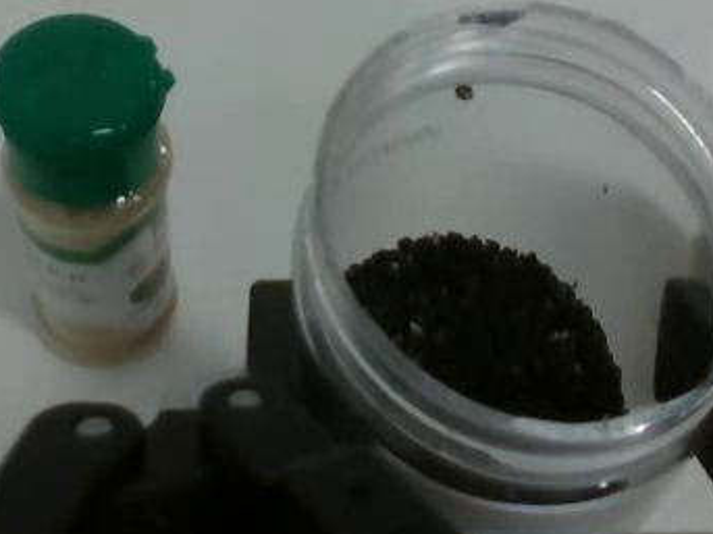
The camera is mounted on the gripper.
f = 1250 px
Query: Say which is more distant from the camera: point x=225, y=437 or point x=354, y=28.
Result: point x=354, y=28
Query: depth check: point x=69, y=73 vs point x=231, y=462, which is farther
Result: point x=69, y=73
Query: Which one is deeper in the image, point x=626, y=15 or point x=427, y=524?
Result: point x=626, y=15
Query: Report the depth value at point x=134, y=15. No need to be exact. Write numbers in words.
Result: fifteen inches
